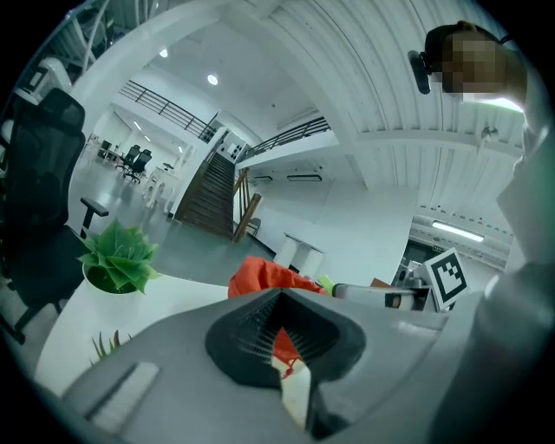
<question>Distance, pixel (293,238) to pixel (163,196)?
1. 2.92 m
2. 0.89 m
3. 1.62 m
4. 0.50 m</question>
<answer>1</answer>
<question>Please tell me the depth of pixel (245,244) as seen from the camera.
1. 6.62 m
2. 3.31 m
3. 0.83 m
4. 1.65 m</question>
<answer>2</answer>
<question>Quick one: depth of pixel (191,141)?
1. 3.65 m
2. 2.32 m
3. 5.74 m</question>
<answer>1</answer>
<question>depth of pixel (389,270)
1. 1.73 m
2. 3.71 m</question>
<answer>1</answer>
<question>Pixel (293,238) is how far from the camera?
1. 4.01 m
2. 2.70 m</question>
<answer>2</answer>
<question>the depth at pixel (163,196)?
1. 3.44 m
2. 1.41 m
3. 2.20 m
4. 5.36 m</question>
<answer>3</answer>
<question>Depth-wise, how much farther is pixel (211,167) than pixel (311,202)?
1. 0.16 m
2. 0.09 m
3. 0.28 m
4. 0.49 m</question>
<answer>4</answer>
